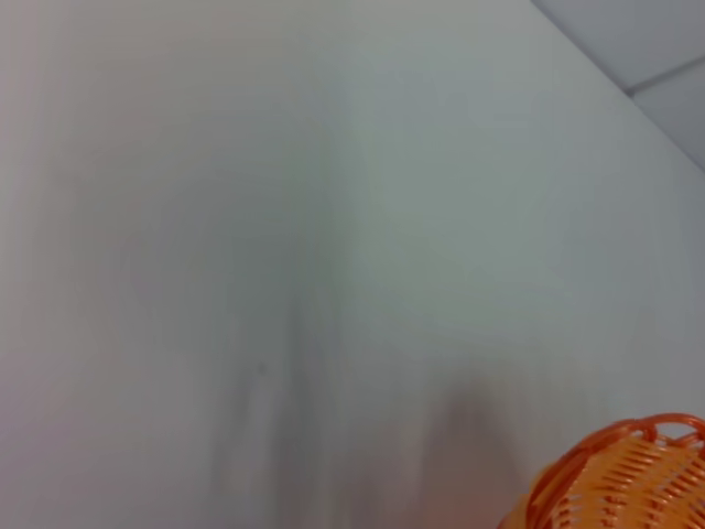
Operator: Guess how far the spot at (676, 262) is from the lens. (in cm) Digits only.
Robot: 48
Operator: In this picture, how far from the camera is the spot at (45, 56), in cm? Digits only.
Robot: 17
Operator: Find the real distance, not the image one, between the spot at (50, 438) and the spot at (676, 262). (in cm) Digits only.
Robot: 45
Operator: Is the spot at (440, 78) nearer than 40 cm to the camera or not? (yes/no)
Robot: Yes.
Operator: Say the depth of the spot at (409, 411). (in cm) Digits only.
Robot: 23
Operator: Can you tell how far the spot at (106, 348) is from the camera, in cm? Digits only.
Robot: 16
